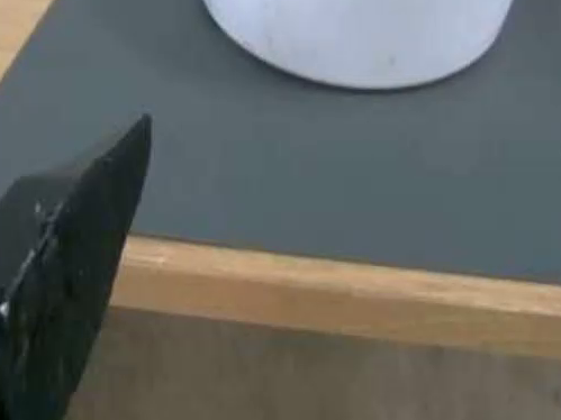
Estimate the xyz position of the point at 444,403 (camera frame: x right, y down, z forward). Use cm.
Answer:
(30.5, 26.9, 102.4)

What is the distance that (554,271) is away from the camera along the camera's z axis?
0.700 ft

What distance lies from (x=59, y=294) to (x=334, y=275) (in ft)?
0.43

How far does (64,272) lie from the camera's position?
9.4 cm

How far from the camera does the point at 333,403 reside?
3.372 ft

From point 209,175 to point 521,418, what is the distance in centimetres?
95.2

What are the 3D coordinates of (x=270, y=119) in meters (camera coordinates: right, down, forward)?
(-0.005, -0.032, 0.258)

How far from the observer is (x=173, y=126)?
0.835ft

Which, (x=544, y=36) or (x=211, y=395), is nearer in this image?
(x=544, y=36)

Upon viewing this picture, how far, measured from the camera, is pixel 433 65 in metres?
0.27

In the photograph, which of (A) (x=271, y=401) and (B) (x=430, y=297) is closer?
(B) (x=430, y=297)

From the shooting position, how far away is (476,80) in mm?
282

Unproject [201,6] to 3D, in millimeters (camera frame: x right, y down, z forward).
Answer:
(-45, -88, 312)

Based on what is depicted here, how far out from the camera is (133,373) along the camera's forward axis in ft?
3.55

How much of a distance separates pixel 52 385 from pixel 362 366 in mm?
1021

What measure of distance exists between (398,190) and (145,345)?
959mm

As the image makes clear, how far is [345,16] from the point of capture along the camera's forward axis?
9.44 inches

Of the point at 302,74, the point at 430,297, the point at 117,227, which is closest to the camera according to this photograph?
the point at 117,227

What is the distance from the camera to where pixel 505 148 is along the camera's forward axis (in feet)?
0.83

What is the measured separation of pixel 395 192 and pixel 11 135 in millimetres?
169

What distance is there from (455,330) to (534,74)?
0.13 meters

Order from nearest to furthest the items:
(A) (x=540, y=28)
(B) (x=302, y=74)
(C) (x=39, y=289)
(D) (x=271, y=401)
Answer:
(C) (x=39, y=289) → (B) (x=302, y=74) → (A) (x=540, y=28) → (D) (x=271, y=401)

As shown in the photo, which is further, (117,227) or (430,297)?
(430,297)
